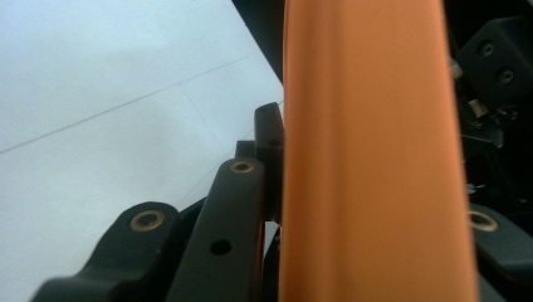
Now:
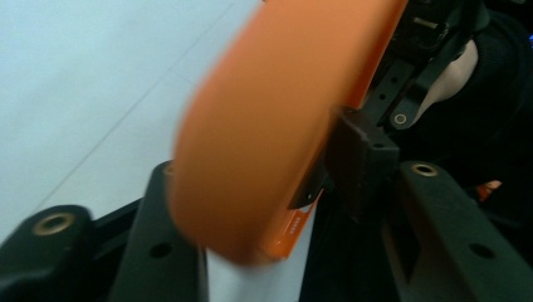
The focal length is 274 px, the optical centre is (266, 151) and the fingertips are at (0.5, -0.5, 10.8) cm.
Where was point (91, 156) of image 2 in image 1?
[73, 128]
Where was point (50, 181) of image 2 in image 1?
[16, 135]
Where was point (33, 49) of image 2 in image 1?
out of view
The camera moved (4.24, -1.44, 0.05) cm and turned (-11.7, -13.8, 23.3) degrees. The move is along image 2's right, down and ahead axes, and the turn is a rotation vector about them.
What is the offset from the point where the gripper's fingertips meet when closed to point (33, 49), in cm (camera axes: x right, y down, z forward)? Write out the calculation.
In image 1: out of view, so can't triangulate
Depth by eye ≈ 22.8 cm
Right of the camera ≈ -19.6 cm
Down from the camera ≈ -8.5 cm
Offset = (right, down, depth) - fingertips = (-19.6, -8.5, 22.8) - (0.5, -0.5, 10.8) = (-20.1, -8.0, 12.0) cm
Would the fingertips close on that exact spot? no
